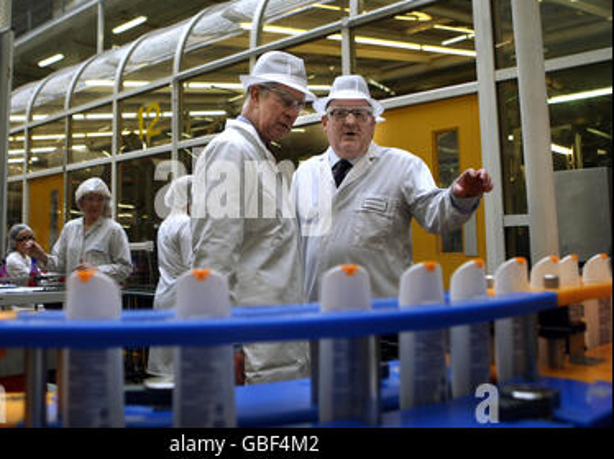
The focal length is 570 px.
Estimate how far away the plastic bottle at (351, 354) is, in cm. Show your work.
Edges: (348, 264), (347, 421)
Real size: about 23.9 cm
Size in pixels = sqrt((348 - 347)^2 + (421 - 264)^2) = 157 px
Depth = focal length * real size / size in pixels = 570 * 23.9 / 157 = 86.8 cm
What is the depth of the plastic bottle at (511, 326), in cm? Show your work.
Edges: (511, 258), (511, 380)
Real size: about 22.1 cm
Size in pixels = 380 - 258 = 122 px
Depth = focal length * real size / size in pixels = 570 * 22.1 / 122 = 103.3 cm
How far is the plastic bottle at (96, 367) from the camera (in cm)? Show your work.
Edges: (93, 270), (92, 427)
Real size: about 22.1 cm
Size in pixels = sqrt((93 - 92)^2 + (427 - 270)^2) = 157 px
Depth = focal length * real size / size in pixels = 570 * 22.1 / 157 = 80.2 cm
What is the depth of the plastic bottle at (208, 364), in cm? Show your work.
Edges: (204, 268), (204, 427)
Real size: about 22.4 cm
Size in pixels = 427 - 268 = 159 px
Depth = focal length * real size / size in pixels = 570 * 22.4 / 159 = 80.3 cm
